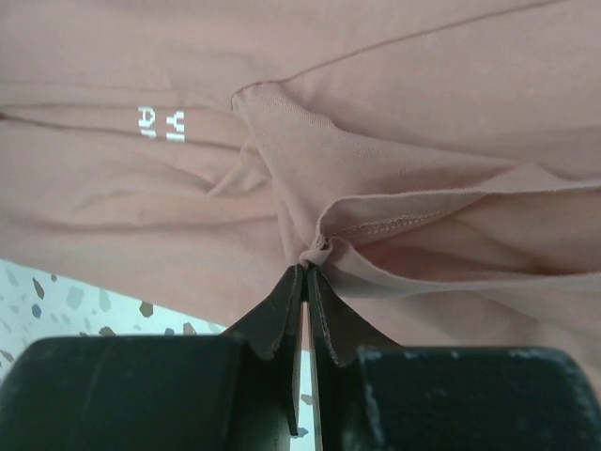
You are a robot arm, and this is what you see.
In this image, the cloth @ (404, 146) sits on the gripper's right.
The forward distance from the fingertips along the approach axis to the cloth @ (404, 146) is 4 centimetres.
